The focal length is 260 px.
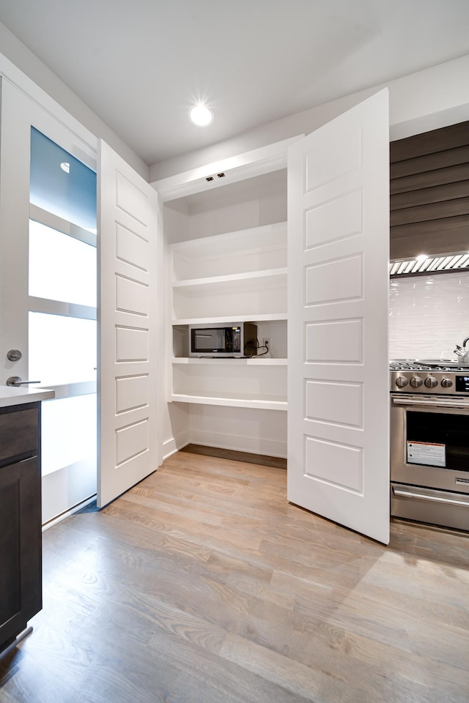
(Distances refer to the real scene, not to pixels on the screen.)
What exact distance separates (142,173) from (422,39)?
213 cm

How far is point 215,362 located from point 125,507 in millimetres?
1274

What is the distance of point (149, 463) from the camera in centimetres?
222

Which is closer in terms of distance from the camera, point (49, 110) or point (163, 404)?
point (49, 110)

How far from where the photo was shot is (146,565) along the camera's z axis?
1296mm

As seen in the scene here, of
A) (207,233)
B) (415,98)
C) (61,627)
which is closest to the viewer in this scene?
(61,627)

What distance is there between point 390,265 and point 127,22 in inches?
85.3

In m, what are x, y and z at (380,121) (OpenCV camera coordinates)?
(0.79, -1.24, 1.42)

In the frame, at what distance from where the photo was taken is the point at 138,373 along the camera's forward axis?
208 centimetres

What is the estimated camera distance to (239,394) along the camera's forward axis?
2.70 meters

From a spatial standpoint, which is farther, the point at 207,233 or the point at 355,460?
the point at 207,233

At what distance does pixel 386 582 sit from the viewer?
1.21m

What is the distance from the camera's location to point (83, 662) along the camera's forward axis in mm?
894

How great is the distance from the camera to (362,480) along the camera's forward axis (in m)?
1.50

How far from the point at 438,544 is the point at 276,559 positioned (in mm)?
902

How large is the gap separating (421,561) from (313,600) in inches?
25.3

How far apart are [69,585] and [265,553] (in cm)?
93

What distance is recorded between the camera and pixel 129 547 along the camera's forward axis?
1420 millimetres

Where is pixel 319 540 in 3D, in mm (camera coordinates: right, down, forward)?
(478, 1061, 1473)

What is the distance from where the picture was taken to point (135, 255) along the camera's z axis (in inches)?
80.6

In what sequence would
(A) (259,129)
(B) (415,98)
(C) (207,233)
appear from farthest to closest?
(C) (207,233) > (A) (259,129) > (B) (415,98)

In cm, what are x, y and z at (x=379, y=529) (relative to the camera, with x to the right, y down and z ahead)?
(79, 98, 144)
